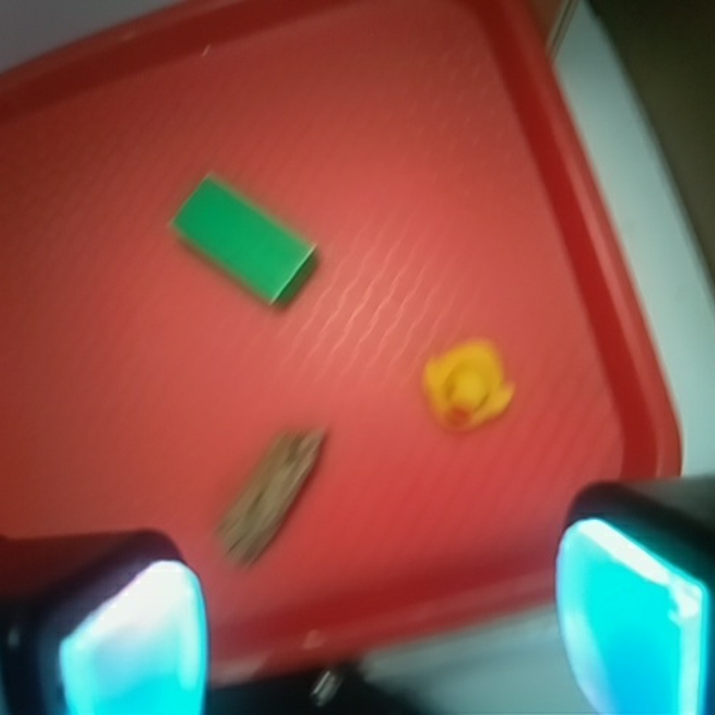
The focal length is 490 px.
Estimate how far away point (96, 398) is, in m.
0.207
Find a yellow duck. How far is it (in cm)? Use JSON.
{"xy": [466, 388], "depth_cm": 19.4}
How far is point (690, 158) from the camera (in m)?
0.209
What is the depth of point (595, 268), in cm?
20.7
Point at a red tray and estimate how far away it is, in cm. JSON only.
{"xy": [109, 386], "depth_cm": 20.8}
